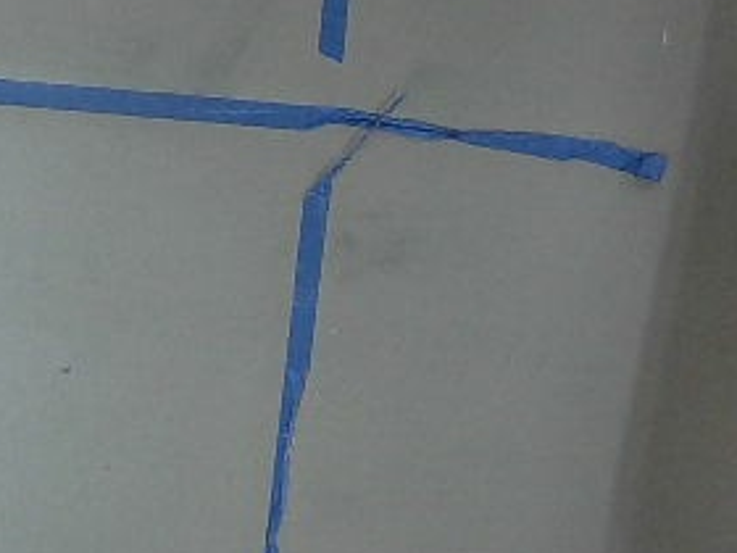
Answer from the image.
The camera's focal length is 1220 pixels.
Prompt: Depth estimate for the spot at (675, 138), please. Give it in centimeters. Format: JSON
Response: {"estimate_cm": 49}

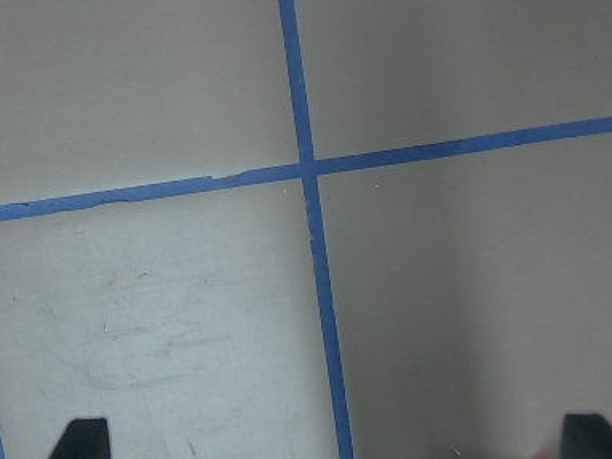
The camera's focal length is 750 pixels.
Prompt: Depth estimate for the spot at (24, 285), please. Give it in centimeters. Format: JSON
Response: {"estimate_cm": 49}

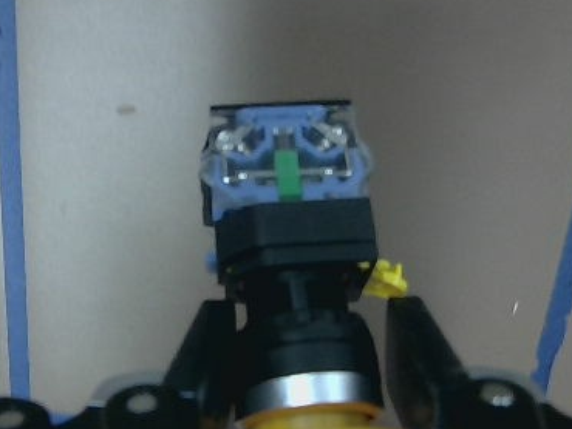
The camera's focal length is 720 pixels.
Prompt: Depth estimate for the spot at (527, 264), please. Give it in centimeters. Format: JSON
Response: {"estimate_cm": 31}

